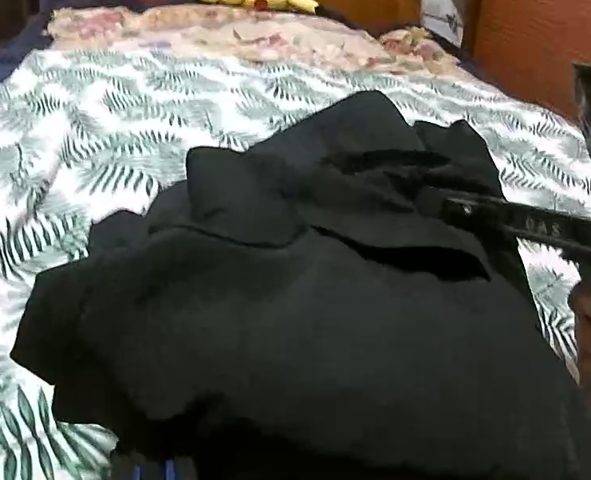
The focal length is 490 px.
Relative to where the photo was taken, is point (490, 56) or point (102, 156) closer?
point (102, 156)

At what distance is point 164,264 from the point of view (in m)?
0.12

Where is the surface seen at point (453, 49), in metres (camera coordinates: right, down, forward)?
(0.629, -0.721, 1.702)

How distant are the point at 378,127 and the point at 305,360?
245 millimetres

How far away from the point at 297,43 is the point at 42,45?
0.72 meters

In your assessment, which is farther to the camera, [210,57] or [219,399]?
[210,57]

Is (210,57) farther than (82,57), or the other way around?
(210,57)

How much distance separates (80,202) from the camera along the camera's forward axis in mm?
418

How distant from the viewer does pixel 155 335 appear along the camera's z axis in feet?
0.38

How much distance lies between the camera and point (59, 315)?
112 mm

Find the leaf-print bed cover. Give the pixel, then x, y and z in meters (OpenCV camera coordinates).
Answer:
[80,151], at (-0.234, -0.106, 0.508)

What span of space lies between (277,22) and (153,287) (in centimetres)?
158.1

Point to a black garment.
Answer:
(327, 343)

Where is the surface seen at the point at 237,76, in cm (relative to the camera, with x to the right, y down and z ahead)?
(-9.6, -31.4, 90.5)

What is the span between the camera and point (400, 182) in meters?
0.31

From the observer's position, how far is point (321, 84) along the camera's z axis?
98.2cm

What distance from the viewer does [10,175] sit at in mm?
426

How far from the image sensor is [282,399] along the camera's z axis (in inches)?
4.40
